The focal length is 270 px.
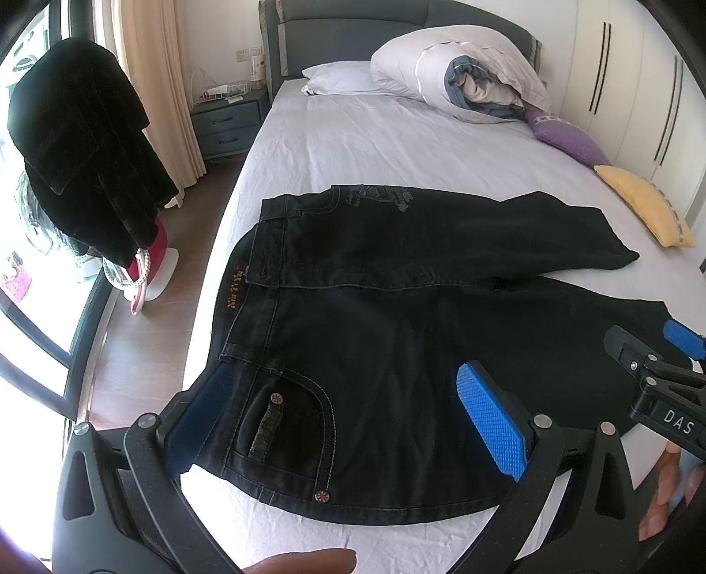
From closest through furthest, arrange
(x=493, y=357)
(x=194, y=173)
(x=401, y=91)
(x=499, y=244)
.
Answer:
(x=493, y=357) → (x=499, y=244) → (x=401, y=91) → (x=194, y=173)

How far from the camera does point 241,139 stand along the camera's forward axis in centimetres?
140.6

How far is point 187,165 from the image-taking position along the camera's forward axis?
1.31 metres

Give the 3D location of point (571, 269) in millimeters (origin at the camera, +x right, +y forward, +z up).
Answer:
(389, 356, 34)

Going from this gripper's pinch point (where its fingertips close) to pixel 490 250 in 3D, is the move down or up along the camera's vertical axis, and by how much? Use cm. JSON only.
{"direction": "up", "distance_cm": 9.0}

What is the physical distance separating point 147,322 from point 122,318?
0.638ft

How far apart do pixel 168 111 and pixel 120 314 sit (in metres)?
1.11

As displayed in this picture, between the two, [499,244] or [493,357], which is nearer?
[493,357]

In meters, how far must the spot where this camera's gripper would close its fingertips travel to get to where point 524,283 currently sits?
0.33

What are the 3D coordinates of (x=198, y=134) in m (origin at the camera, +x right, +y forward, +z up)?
(-0.937, 1.329, 0.971)

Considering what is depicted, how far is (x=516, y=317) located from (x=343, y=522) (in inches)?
11.79

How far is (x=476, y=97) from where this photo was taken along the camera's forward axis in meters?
0.77

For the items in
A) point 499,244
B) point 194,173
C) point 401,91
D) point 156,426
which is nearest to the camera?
point 156,426

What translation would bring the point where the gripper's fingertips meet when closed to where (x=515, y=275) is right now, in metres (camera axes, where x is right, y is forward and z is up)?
(0.236, 0.201, 0.053)

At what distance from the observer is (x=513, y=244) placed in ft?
1.21

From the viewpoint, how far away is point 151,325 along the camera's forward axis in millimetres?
994

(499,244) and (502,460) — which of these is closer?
(502,460)

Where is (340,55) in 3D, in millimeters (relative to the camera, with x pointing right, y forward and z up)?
(-42, 1280, 1497)

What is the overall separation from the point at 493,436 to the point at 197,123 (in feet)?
6.28

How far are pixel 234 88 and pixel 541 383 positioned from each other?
2168mm

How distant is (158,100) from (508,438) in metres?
1.69

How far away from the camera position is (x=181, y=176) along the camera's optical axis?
1.29m

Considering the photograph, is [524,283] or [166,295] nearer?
[524,283]

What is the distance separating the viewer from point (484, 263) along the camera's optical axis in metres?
0.34

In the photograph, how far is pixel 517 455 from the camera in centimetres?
6.1

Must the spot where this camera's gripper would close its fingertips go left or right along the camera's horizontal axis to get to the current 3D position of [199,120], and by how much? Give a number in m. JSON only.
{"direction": "left", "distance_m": 0.928}
